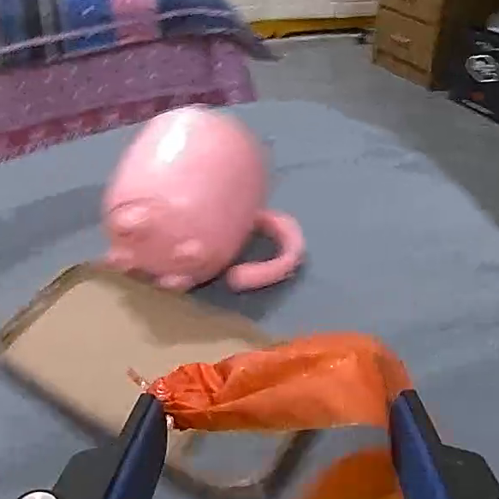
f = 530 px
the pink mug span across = 82 millimeters.
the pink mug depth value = 233 millimeters.
